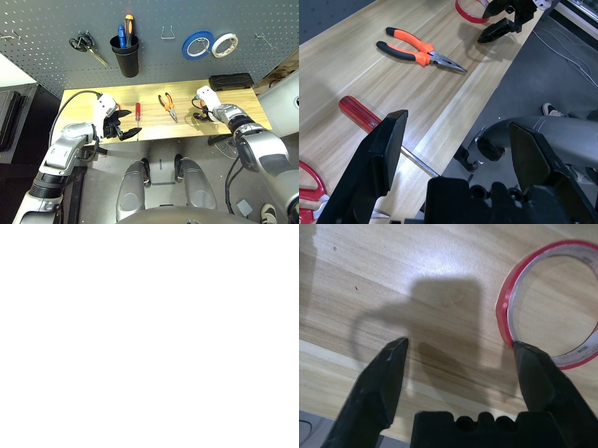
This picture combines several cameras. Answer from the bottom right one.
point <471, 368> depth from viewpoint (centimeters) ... 14.2
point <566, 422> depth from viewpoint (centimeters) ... 7.4
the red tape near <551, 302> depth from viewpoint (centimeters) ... 13.6
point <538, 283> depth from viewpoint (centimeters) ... 13.3
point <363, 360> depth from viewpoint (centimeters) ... 13.7
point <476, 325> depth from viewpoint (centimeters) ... 13.6
